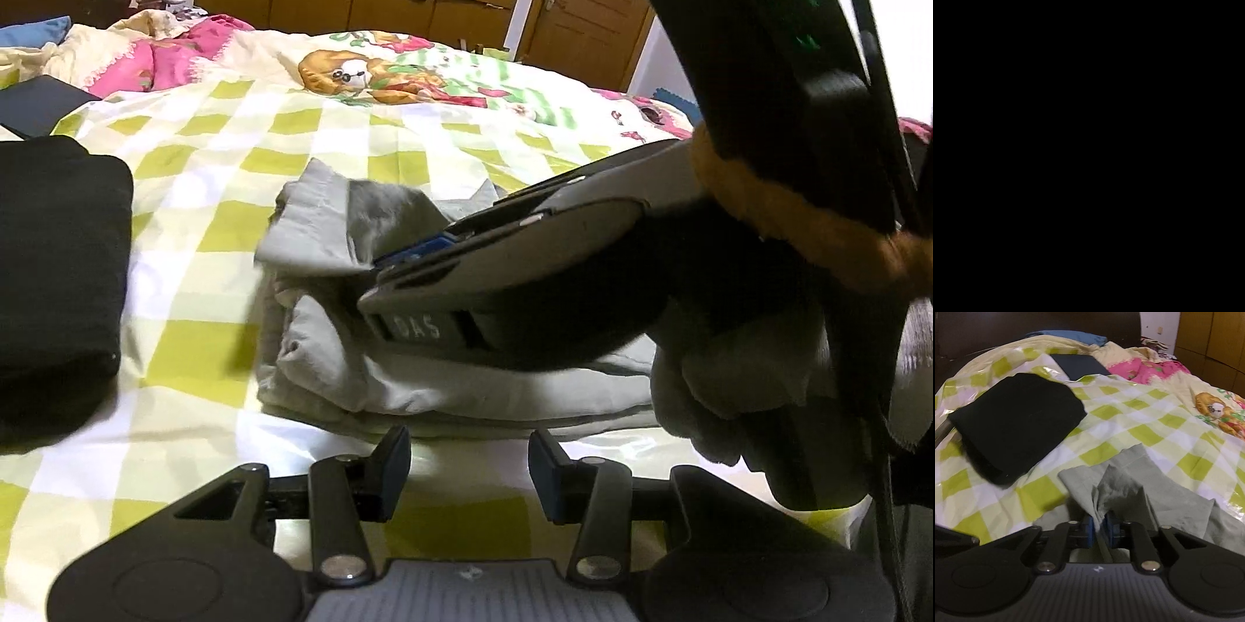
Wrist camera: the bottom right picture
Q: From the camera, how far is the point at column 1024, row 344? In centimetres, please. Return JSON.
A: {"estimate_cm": 48.0}
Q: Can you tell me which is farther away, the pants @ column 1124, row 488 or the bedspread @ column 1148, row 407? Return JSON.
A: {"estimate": "bedspread"}
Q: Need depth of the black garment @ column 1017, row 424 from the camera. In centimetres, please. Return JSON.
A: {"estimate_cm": 26.8}
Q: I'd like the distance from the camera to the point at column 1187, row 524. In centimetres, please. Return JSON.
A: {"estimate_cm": 13.9}
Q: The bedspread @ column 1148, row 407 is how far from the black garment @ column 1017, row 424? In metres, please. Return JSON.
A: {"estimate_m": 0.333}
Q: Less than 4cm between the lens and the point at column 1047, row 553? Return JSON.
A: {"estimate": false}
